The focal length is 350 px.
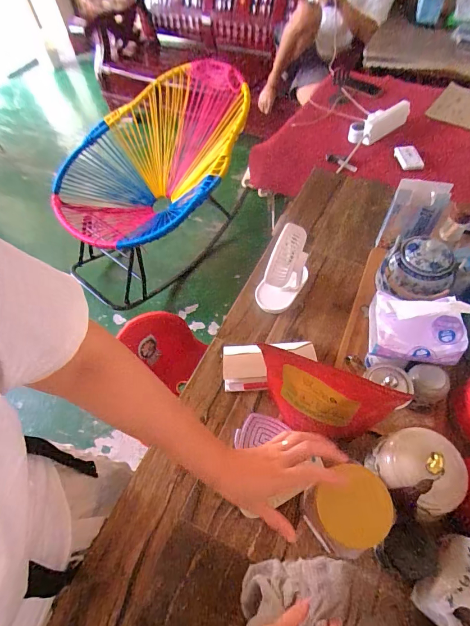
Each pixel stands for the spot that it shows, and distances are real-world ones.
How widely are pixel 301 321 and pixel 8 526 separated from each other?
57.1 centimetres

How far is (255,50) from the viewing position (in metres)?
2.18

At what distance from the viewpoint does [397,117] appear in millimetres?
1175

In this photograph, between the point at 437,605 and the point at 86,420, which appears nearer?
the point at 437,605

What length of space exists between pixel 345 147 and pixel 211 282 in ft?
2.79

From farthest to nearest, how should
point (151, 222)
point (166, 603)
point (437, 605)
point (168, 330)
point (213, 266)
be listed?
point (213, 266) → point (151, 222) → point (168, 330) → point (166, 603) → point (437, 605)

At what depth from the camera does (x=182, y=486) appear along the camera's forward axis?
1.902 feet

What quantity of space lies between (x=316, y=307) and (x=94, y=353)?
0.50m

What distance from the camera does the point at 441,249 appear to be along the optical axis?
0.62 m

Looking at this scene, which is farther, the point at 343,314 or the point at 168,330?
the point at 168,330

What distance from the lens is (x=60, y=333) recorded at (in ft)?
1.04

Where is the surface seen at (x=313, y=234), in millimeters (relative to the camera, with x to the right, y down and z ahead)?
(190, -190, 839)

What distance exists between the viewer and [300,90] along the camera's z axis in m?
1.90

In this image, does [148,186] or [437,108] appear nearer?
[437,108]

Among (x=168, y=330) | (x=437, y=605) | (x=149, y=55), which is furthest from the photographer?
(x=149, y=55)

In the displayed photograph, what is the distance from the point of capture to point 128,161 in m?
1.63

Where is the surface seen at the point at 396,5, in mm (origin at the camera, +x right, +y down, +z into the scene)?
(801, -1521, 1702)

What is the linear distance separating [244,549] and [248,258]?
1403mm

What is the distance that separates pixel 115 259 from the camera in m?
1.65

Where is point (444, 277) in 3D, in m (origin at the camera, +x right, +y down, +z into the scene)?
(0.386, -0.066, 0.628)

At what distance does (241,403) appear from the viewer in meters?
0.65

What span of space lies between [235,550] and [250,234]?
1562 mm

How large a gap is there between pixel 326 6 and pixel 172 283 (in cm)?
147.6
